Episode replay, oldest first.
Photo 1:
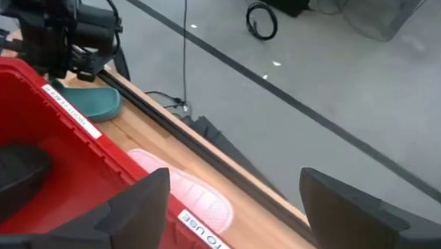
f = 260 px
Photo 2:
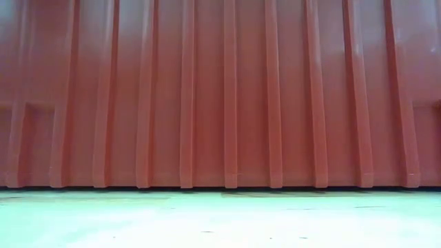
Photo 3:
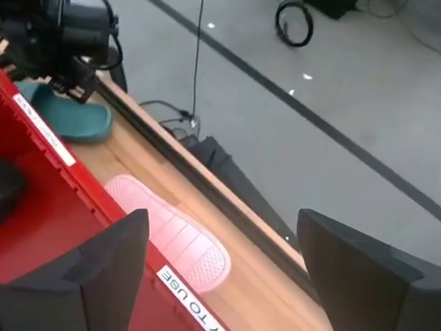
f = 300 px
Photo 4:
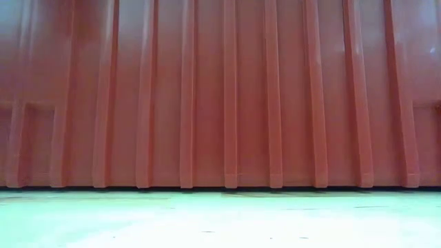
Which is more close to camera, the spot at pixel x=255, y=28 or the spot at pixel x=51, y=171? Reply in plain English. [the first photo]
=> That's the spot at pixel x=51, y=171.
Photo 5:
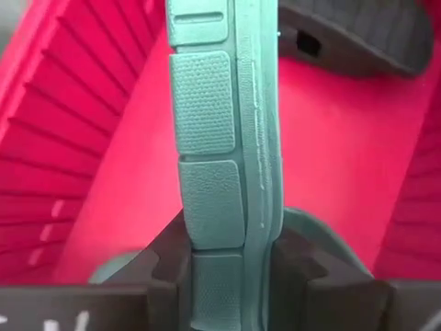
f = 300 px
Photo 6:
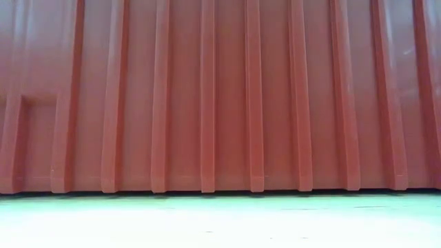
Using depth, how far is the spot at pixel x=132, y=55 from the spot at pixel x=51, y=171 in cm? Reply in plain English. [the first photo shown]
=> I'd say 151 centimetres.
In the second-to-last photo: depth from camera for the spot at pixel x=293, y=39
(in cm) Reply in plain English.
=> Close to 39 centimetres.
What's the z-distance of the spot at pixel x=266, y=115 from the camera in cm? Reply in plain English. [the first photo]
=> It's about 170 centimetres away.
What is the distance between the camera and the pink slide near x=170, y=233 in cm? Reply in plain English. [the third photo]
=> Close to 43 centimetres.
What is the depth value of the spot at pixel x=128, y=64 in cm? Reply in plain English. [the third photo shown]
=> It's 177 centimetres away.
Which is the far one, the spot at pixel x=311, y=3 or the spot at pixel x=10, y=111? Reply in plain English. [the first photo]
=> The spot at pixel x=311, y=3 is further away.
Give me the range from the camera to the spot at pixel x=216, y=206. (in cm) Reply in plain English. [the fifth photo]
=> 8 centimetres from the camera.
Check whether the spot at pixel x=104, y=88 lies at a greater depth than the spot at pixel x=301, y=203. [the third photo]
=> No
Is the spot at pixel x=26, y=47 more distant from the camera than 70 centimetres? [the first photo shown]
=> No
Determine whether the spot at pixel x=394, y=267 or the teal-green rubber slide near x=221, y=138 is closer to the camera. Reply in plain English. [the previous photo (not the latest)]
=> It looks like the teal-green rubber slide near x=221, y=138 is nearer.
